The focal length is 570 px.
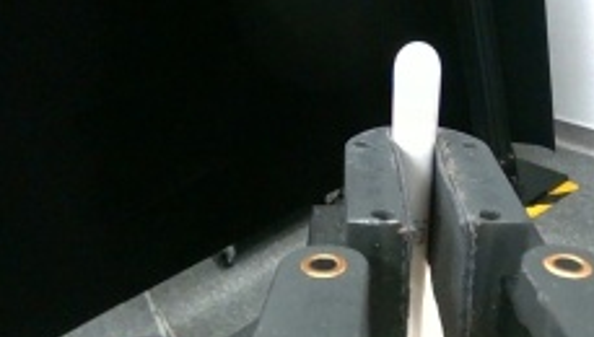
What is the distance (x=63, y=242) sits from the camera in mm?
1425

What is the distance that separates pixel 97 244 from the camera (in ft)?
4.831

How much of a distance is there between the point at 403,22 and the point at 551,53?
53.5 cm

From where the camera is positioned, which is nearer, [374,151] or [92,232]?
[374,151]

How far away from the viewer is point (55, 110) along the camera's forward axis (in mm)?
1298

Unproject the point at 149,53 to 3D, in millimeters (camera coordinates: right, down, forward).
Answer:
(-339, -271, 1346)

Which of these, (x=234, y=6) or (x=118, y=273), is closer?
(x=234, y=6)

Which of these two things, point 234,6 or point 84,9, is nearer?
point 84,9

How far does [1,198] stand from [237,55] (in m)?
0.619

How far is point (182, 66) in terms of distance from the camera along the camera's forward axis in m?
1.394

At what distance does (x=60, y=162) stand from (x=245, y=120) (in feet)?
1.482

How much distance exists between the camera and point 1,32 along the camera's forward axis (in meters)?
1.187

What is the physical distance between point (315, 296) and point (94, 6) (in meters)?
1.314

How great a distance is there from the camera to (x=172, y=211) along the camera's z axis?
1547 millimetres

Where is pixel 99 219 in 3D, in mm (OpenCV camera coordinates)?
(-475, 121, 1448)

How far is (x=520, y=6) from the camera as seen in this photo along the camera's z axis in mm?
1387

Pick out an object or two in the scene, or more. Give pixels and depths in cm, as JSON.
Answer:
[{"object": "stick", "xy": [416, 94], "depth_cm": 9.4}]

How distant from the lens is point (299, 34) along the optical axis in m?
1.496
